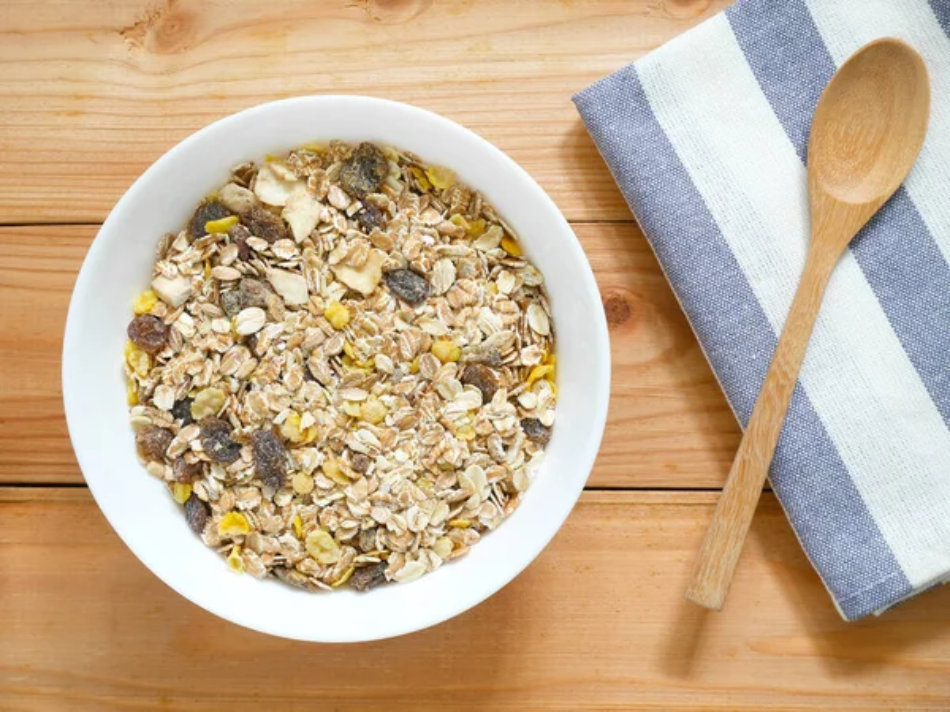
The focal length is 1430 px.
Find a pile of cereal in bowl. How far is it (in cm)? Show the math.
Position in the image: (341, 367)
Opposite edges: (334, 586), (350, 146)
Span in the image = √((350 − 334)² + (586 − 146)²) = 440 px
True span ≈ 12.3 cm
Depth = focal length × true span / span in the image = 1430 × 12.3 / 440 = 40.0 cm
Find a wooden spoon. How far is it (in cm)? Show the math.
Position in the image: (843, 204)
Opposite edges: (700, 603), (900, 43)
Span in the image = √((900 − 700)² + (603 − 43)²) = 595 px
True span ≈ 17.2 cm
Depth = focal length × true span / span in the image = 1430 × 17.2 / 595 = 41.3 cm
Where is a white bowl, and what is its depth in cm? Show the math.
Position in the image: (149, 496)
Opposite edges: (68, 329), (605, 415)
Span in the image = √((605 − 68)² + (415 − 329)²) = 544 px
True span ≈ 15.0 cm
Depth = focal length × true span / span in the image = 1430 × 15.0 / 544 = 39.4 cm
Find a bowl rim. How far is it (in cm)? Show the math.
Position in the image: (594, 394)
Opposite edges: (76, 280), (594, 456)
Span in the image = √((594 − 76)² + (456 − 280)²) = 547 px
True span ≈ 14.8 cm
Depth = focal length × true span / span in the image = 1430 × 14.8 / 547 = 38.7 cm
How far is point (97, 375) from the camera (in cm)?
39.4
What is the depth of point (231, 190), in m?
0.401
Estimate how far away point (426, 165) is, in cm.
40.6
